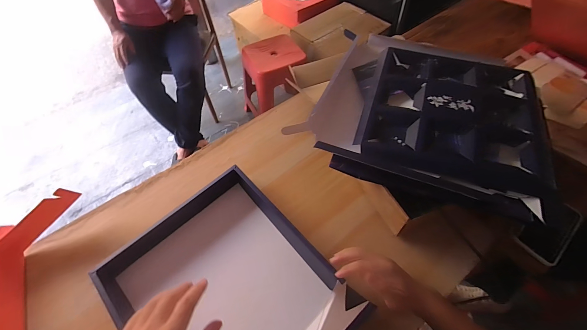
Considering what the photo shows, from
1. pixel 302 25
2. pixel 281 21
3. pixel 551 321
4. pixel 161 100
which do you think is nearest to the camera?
pixel 551 321

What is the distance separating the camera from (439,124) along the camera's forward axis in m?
0.546

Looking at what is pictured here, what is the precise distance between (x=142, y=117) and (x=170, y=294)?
204.6 cm

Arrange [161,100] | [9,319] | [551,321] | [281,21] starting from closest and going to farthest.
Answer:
[9,319] → [551,321] → [161,100] → [281,21]

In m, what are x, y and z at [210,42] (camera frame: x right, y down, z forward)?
(-0.541, -0.802, 1.776)

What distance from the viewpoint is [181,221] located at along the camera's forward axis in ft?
2.032

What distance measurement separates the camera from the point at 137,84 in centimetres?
143.3

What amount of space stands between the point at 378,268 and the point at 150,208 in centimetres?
53.5

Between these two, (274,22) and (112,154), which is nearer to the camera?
(112,154)

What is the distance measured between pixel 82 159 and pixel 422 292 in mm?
2203

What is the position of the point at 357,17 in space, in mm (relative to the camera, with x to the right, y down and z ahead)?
(425, -976, 1797)

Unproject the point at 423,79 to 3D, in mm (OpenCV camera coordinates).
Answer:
(294, -194, 618)

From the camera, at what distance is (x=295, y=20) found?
1888 millimetres

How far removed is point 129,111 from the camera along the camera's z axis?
2.131m

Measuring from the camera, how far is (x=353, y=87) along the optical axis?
68.7 centimetres

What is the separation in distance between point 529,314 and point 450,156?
3.210 feet

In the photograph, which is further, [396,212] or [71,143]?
[71,143]

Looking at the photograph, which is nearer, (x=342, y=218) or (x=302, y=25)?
(x=342, y=218)

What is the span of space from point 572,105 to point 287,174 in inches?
33.30

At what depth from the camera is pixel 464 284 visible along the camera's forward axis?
1.290 m

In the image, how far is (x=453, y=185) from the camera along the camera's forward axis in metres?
0.510

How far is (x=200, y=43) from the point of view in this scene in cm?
162.5

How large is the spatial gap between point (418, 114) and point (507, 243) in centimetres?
35.0
